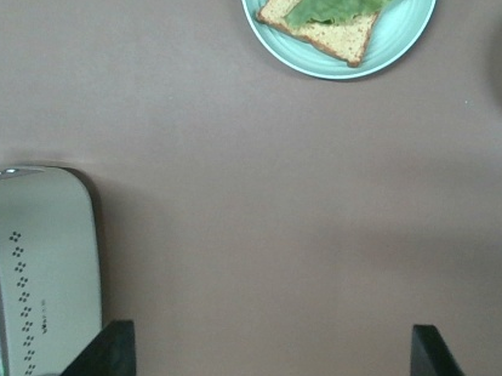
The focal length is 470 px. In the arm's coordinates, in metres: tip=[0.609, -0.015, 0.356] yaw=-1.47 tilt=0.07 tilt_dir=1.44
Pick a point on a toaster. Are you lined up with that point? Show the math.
Toaster: pixel (6, 269)
Where the gripper would land: (316, 205)
Gap right in the image ≈ -0.246 m
Gap up in the image ≈ -0.026 m
Image right, in the arm's axes = (cos(yaw), sin(yaw)) = (cos(-1.47), sin(-1.47)) = (0.101, -0.995)
Image up, in the arm's axes = (-sin(yaw), cos(yaw)) = (0.995, 0.101)
Move = gap right × image right + gap up × image up = -0.246 × (0.101, -0.995) + (-0.026) × (0.995, 0.101) = (-0.051, 0.242) m
New position = tip + move = (0.609, -0.015) + (-0.051, 0.242) = (0.558, 0.227) m
Length of the move = √((-0.051)² + 0.242²) = 0.247 m
Lined up (within 0.02 m)? 0.247 ≥ 0.02, so no
